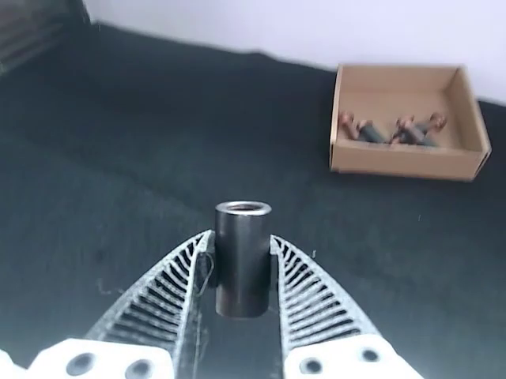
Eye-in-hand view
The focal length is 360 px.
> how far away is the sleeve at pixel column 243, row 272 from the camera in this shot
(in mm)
120 mm
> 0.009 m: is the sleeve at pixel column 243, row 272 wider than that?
Yes
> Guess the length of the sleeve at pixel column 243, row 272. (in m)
0.040 m
